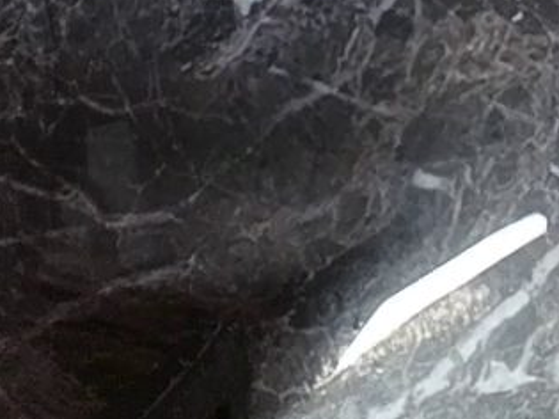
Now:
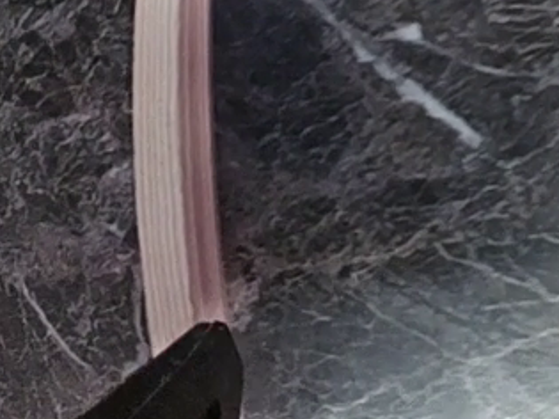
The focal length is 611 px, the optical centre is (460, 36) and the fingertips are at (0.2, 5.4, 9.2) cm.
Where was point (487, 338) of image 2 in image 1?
[4, 301]
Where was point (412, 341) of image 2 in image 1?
out of view
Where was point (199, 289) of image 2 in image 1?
out of view
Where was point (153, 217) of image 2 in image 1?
out of view
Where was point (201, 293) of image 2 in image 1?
out of view
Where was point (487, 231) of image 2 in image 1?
out of view
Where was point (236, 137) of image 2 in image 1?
out of view
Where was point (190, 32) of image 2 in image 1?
out of view
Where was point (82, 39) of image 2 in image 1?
out of view
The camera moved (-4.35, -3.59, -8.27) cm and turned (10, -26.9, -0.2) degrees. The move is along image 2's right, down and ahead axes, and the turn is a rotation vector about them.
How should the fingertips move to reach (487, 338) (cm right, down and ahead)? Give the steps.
Same point in image 1: (4, 301)
Lens distortion: too large to triangulate
Depth by eye ≈ 17.4 cm
Right of the camera ≈ 0.8 cm
Down from the camera ≈ 9.4 cm
From the fingertips = (right, down, depth) − fingertips = (0.8, 9.4, 17.4) − (0.2, 5.4, 9.2) = (0.6, 4.0, 8.2) cm
Between the fingers? no
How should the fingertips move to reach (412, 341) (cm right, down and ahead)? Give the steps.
Same point in image 1: out of view, so can't triangulate
Depth by eye ≈ 16.9 cm
Right of the camera ≈ -1.4 cm
Down from the camera ≈ 9.3 cm
From the fingertips = (right, down, depth) − fingertips = (-1.4, 9.3, 16.9) − (0.2, 5.4, 9.2) = (-1.6, 3.9, 7.7) cm
Between the fingers? no
